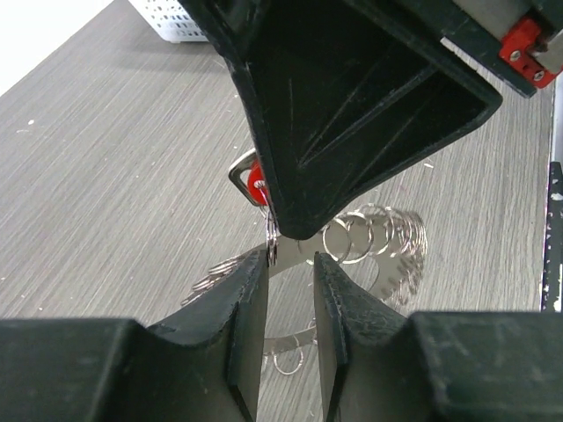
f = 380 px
Query: quick q: the surface at (58, 280) farther from cam than the surface at (216, 33)? Write 1 for yes and 0 for no.
Result: 1
